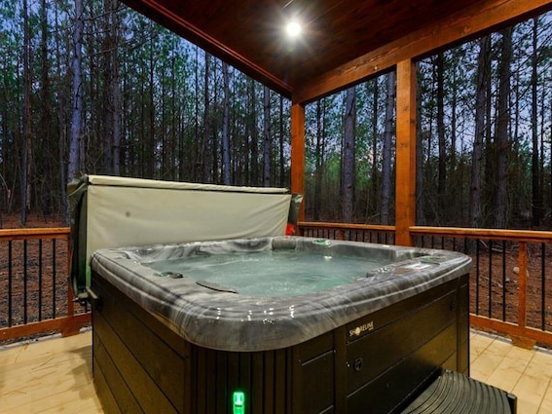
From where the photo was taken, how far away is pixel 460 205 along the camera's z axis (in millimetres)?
9929

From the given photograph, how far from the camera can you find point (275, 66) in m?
3.44

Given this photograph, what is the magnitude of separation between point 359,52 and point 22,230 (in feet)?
11.0

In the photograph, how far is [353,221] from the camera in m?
12.4

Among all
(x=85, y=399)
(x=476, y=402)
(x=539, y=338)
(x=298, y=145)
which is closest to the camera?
(x=476, y=402)

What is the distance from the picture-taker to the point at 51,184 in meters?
13.4

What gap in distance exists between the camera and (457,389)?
1.27 meters

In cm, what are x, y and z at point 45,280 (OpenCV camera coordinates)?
(-387, 122, 490)

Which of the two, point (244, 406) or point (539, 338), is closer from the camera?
point (244, 406)

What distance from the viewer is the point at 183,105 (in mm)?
13743

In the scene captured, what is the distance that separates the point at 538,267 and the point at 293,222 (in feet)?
20.2

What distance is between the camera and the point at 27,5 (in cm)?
894

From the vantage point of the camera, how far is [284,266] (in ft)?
7.57

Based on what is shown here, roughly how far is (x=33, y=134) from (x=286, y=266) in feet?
46.5

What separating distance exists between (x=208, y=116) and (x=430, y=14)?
10848 mm

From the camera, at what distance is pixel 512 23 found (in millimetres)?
2227

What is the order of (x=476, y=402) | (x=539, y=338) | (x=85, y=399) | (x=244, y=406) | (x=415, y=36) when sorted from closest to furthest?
(x=244, y=406), (x=476, y=402), (x=85, y=399), (x=539, y=338), (x=415, y=36)

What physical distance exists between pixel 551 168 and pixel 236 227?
41.9 ft

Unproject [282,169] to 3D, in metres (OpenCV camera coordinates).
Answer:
(0.32, -1.81, 14.20)

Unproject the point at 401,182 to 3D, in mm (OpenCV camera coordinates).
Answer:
(1192, -231, 2843)

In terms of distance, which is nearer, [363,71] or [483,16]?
[483,16]

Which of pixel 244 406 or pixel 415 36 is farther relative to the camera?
pixel 415 36

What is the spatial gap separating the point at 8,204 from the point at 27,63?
6.90 metres
